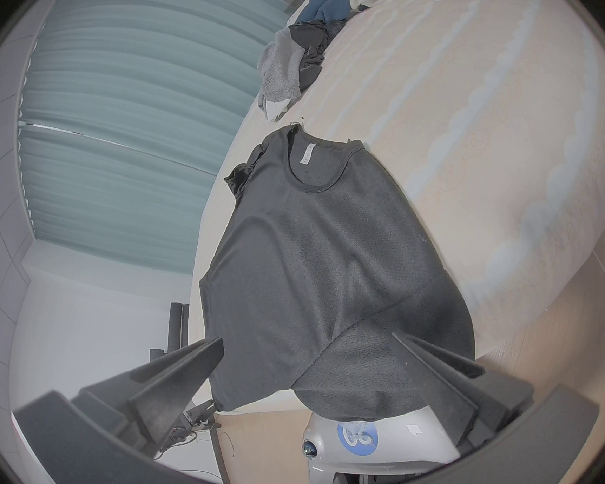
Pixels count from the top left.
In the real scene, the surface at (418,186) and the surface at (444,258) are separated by 53 millimetres, point to point.
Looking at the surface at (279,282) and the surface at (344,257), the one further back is the surface at (279,282).
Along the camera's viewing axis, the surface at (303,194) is 232 millimetres out.
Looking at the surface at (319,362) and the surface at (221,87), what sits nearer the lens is the surface at (319,362).
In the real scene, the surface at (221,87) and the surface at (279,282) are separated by 1649 millimetres, point to point.
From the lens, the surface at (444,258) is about 93 millimetres away.
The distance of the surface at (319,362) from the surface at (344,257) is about 92 millimetres.
